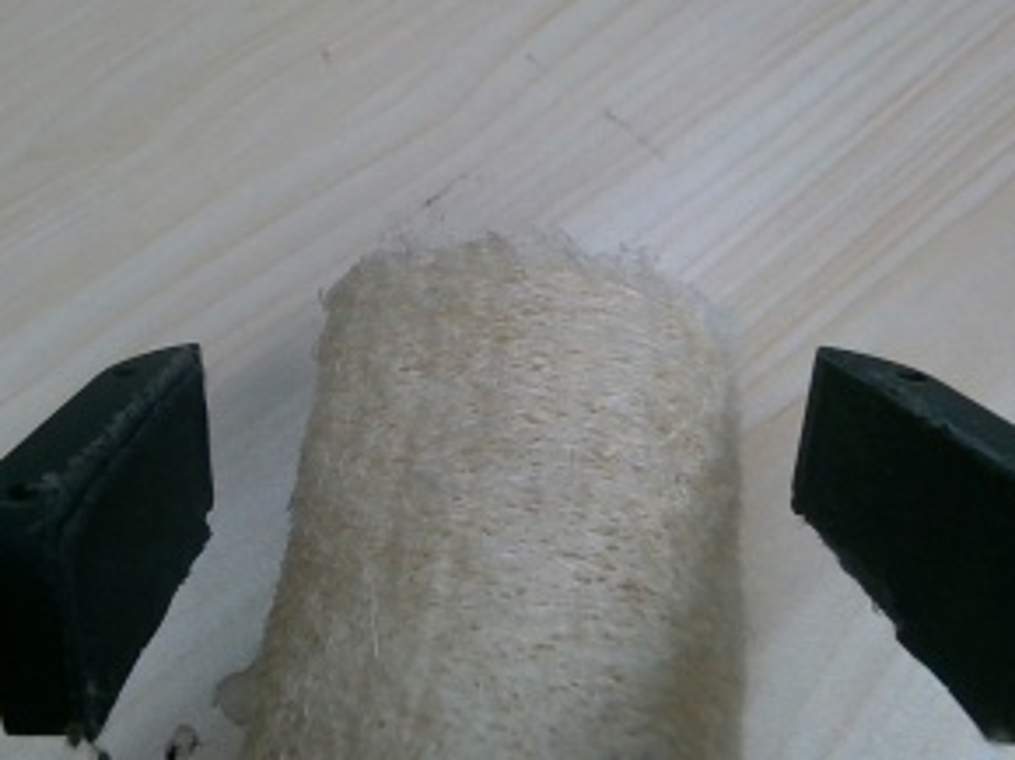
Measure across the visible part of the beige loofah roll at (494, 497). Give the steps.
Physical size ≈ 5.7 cm
Endpoints: (294, 499), (735, 496)
Size in the image = √((735 − 294)² + (499 − 496)²) = 441 px
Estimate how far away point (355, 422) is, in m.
0.095
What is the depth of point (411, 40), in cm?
19.5
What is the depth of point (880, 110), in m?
0.179
